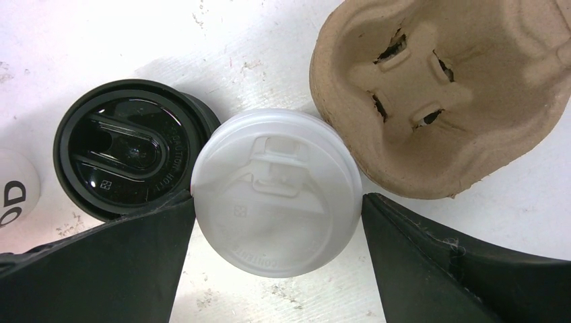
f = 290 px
- I'm about to grab the white lid at [276, 188]. How wide is it?
- 0.078 metres
- Which of the brown pulp cup carrier or the white lid at [276, 188] is the shorter distance from the camera?
- the white lid
